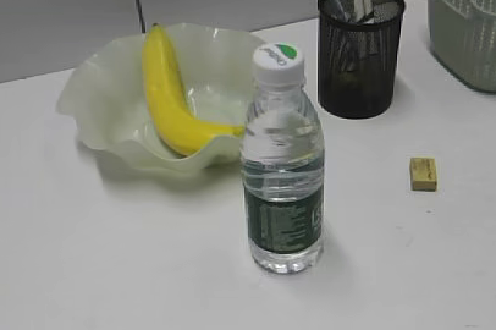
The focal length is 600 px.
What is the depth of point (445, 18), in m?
0.621
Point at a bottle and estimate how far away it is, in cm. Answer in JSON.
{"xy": [284, 170], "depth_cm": 38.1}
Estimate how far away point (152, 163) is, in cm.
51.1
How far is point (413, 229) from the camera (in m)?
0.491
